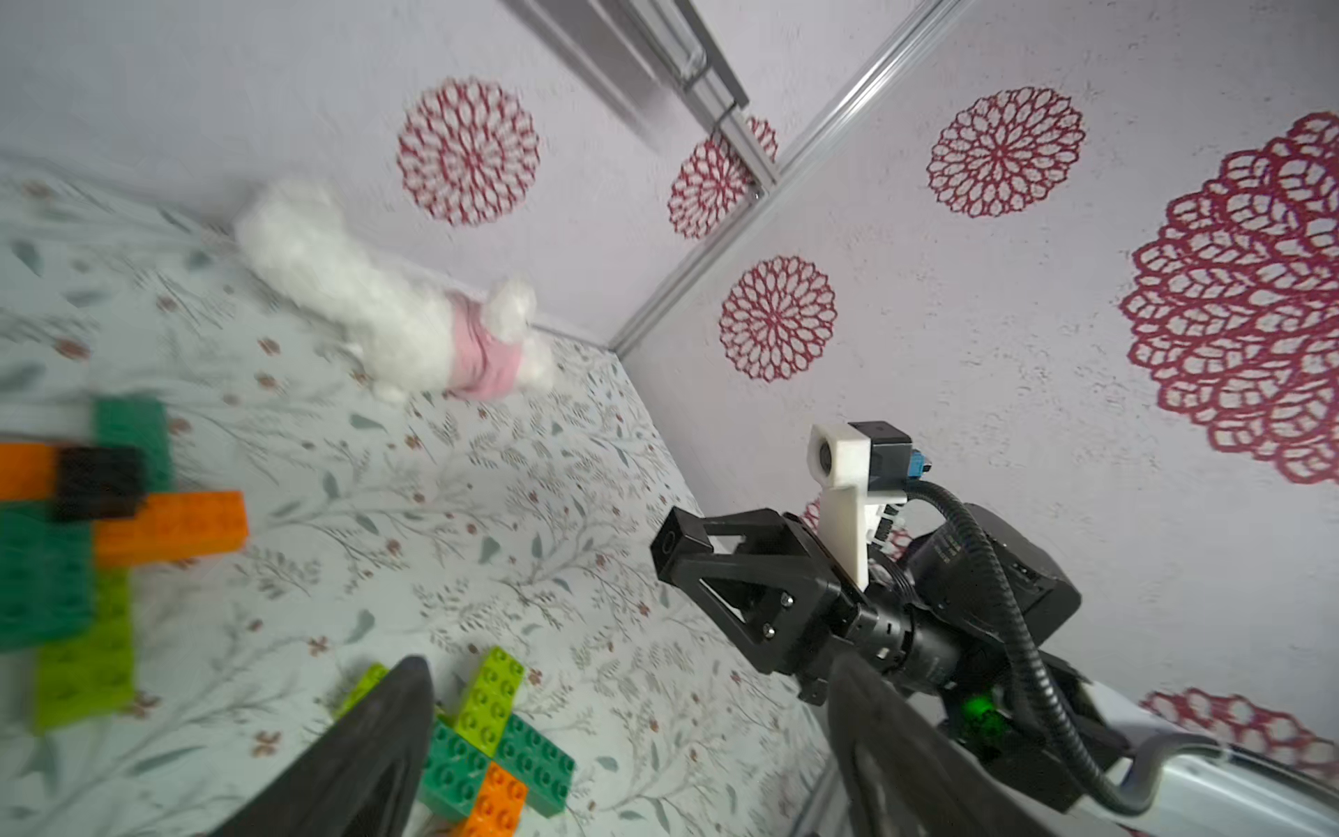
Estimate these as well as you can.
<question>Sweeping your eyes across the image from left to right, which do you reach first, the lime green studded brick at 481,722 or the small black square brick at 100,475?</question>
<answer>the small black square brick</answer>
<question>Which side of the orange brick at 178,527 needs a block so the lime green studded brick at 481,722 can't slide sideways into it, left or right, from the camera's view?</question>
<answer>right</answer>
